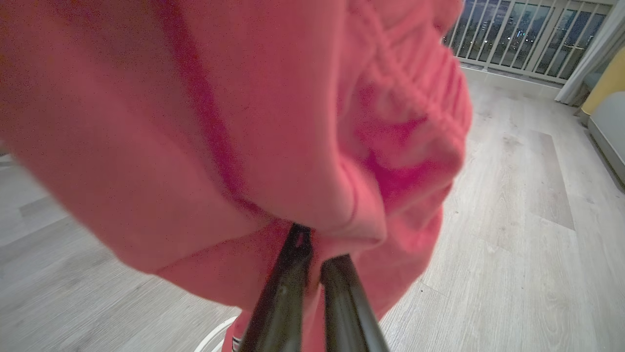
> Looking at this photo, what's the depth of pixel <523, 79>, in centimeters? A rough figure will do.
289 cm
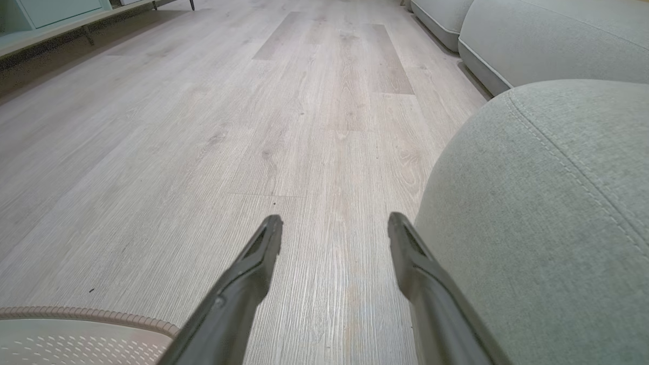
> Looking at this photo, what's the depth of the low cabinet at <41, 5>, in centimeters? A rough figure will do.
103 cm
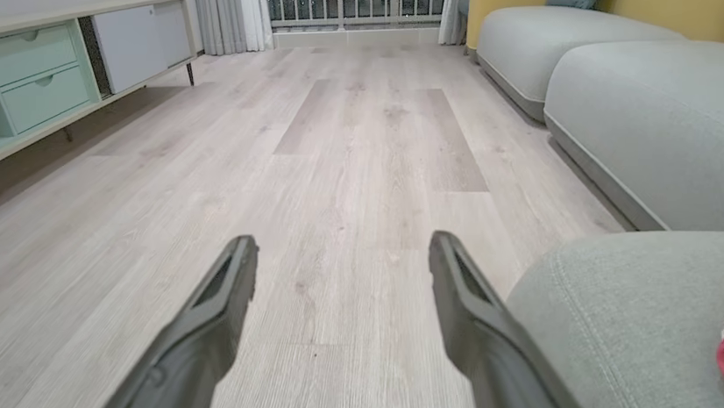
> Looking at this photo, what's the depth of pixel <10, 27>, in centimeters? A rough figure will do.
125 cm
